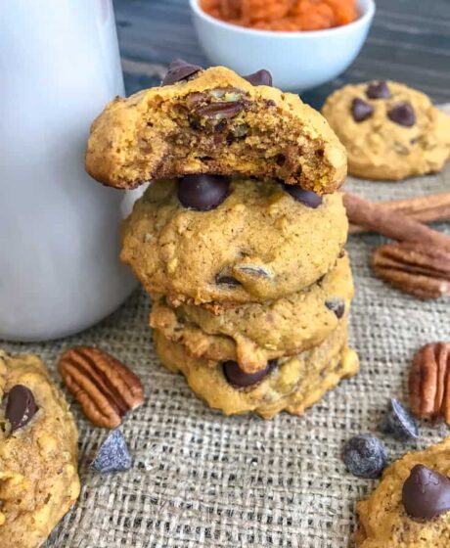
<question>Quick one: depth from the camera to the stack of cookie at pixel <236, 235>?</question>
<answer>25.9 centimeters.</answer>
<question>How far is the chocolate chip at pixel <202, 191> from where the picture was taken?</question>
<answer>25.9 centimeters.</answer>
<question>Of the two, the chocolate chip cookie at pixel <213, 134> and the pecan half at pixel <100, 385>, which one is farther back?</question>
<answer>The pecan half.</answer>
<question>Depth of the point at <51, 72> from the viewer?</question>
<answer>25.5 centimeters.</answer>
